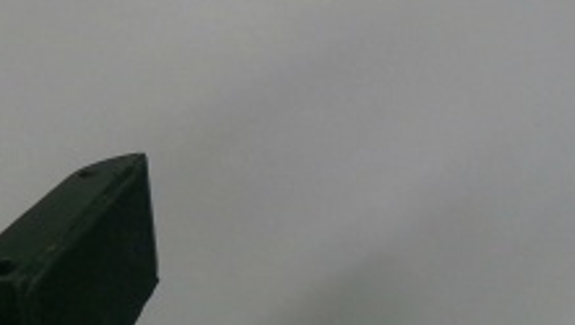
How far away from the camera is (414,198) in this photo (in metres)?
0.16

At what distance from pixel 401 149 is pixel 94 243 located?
0.11 metres

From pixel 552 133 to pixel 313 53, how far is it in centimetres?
8.4

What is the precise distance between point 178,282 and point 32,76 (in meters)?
0.10

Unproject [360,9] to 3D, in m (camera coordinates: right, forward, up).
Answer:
(0.027, 0.206, 0.057)

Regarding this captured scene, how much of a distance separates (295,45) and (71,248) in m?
0.14

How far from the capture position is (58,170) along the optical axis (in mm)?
184

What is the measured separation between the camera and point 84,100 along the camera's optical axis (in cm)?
19.8

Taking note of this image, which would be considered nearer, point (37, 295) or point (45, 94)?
point (37, 295)

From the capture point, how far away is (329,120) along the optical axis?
0.595 feet

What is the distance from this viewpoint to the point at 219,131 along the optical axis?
0.605ft

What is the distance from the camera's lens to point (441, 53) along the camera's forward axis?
0.628 ft

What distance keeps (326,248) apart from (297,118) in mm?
46

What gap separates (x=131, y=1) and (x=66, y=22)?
2.6cm

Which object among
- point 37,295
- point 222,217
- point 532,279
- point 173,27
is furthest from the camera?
point 173,27

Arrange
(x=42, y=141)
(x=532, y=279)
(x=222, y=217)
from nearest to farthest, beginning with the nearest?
(x=532, y=279), (x=222, y=217), (x=42, y=141)

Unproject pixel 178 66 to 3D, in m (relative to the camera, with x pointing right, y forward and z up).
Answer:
(-0.038, 0.201, 0.034)

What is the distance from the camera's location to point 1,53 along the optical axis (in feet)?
0.70

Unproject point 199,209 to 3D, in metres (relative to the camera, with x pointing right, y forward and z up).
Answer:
(-0.026, 0.170, -0.014)

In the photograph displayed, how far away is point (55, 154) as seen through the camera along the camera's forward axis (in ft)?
0.61

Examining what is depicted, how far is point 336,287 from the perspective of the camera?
15.2 cm

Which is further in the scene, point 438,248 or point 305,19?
point 305,19

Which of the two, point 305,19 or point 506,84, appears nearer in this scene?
point 506,84
